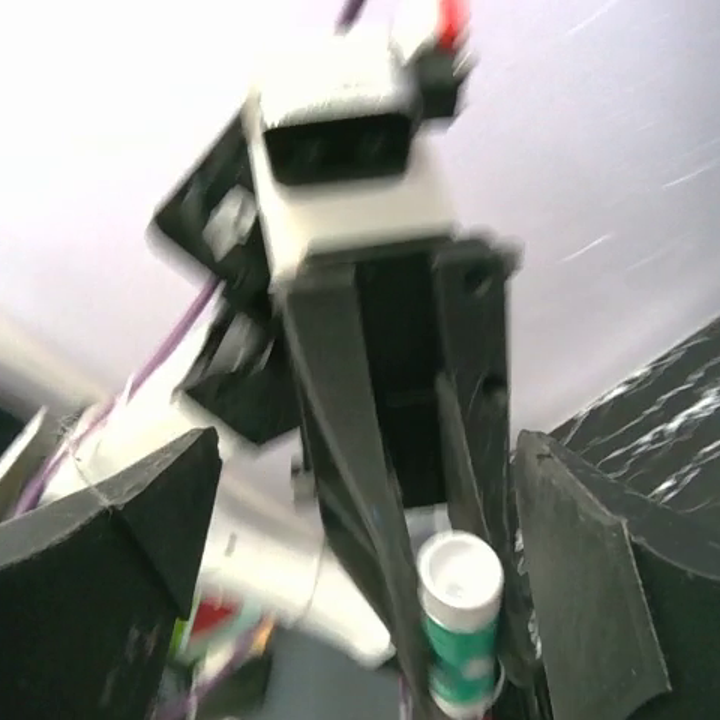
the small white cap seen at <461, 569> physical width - 19 millimeters
